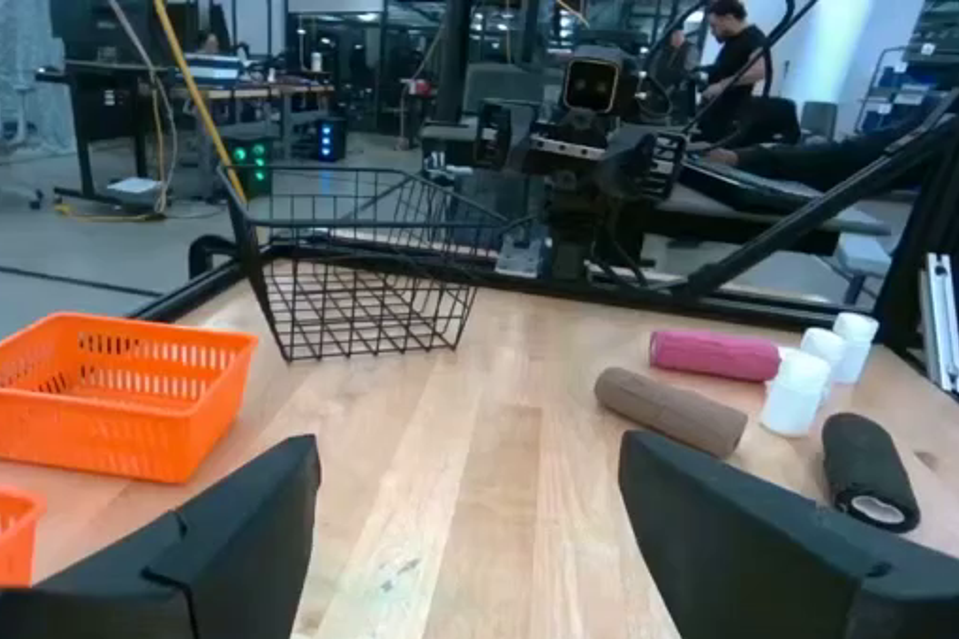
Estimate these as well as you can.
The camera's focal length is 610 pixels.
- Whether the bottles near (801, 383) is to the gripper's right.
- Yes
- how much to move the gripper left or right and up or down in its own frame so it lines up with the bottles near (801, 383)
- Go 28.0 cm right and 12.7 cm down.
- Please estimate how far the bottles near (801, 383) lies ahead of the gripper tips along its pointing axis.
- Around 32.3 cm to go.
